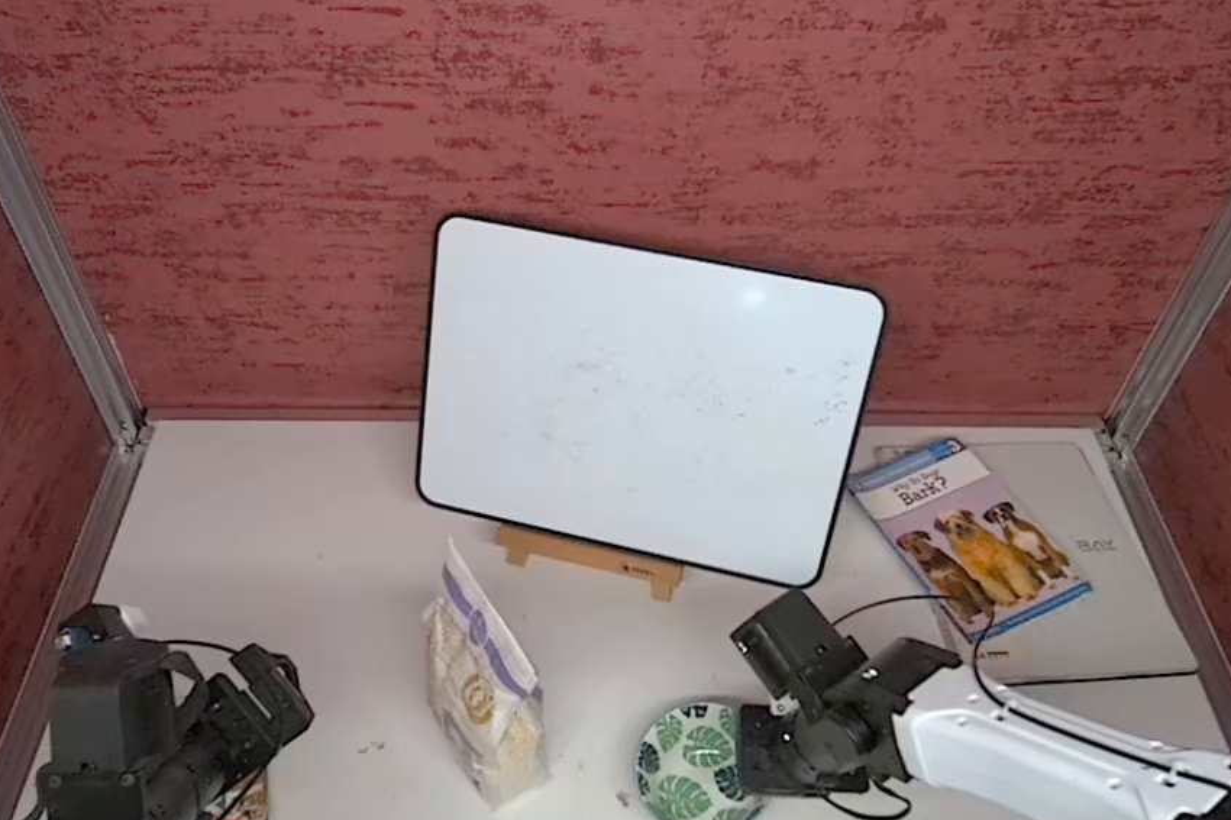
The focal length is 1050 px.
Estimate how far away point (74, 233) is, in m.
1.079
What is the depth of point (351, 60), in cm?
93.3
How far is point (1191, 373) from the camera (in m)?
1.169
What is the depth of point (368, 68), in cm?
94.0
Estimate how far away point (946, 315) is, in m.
1.159
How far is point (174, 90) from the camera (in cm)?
96.0
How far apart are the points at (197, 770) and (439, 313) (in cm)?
52.2
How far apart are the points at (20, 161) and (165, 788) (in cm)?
70.0
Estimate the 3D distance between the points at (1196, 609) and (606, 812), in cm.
69.8
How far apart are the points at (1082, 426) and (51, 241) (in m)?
1.163
